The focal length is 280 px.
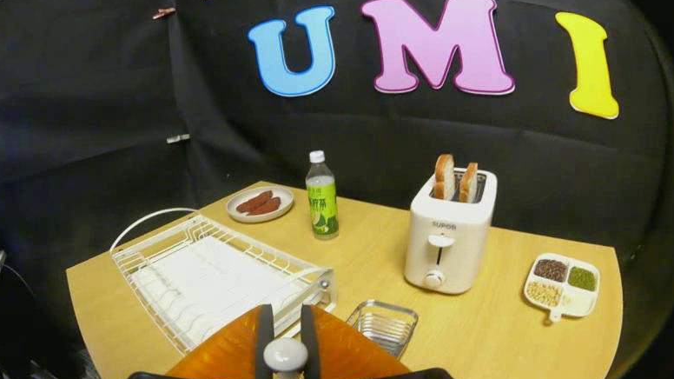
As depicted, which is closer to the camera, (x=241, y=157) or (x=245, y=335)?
(x=245, y=335)

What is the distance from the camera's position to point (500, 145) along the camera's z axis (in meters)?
0.592

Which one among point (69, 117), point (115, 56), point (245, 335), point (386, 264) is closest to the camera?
point (245, 335)

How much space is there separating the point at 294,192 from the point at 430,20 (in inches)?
26.26

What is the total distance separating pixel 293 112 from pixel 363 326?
0.697 meters

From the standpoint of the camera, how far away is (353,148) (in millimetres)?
769

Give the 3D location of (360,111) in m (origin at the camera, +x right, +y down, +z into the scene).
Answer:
(0.067, -0.232, 0.719)

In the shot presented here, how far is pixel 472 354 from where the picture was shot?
28.4cm

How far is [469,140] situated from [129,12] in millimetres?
1358

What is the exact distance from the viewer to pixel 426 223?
1.233ft

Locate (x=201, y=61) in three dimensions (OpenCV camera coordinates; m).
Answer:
(-0.494, -0.574, 0.898)

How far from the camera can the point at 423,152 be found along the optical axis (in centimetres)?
68.7

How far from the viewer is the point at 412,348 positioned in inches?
12.38

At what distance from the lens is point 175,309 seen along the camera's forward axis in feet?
1.233

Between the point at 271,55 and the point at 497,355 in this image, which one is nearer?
the point at 497,355

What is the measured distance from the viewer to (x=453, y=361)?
0.917 ft

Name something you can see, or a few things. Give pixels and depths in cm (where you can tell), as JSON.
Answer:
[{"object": "green-label bottle", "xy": [321, 196], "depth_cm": 54.4}, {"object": "orange plate", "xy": [218, 361], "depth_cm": 7.3}, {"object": "white wire dish rack", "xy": [214, 274]}, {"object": "white toaster", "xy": [448, 235], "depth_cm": 35.9}, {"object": "divided snack dish", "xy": [561, 287]}, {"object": "small clear wire basket", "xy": [383, 323]}]

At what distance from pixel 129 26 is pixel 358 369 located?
134.8cm
